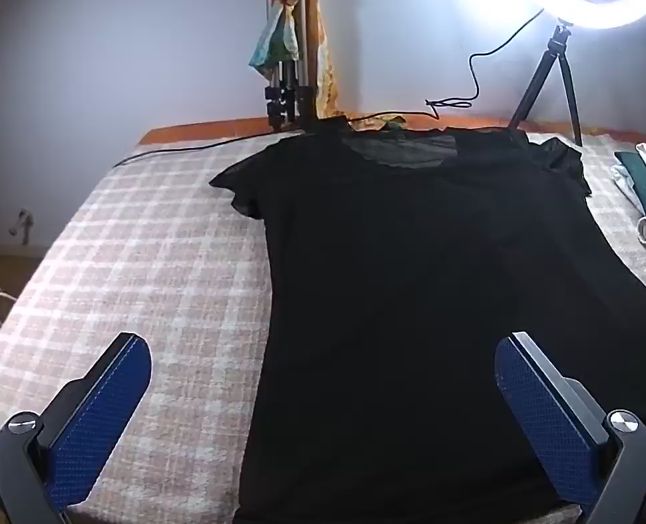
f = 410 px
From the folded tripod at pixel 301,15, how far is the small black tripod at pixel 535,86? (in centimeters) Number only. 39.1
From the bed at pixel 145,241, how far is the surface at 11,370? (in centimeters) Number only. 21.6
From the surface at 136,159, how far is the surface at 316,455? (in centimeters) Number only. 54.2
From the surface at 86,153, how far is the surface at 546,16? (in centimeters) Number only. 92.9
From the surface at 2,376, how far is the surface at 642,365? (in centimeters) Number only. 58.3
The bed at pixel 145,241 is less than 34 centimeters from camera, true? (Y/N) N
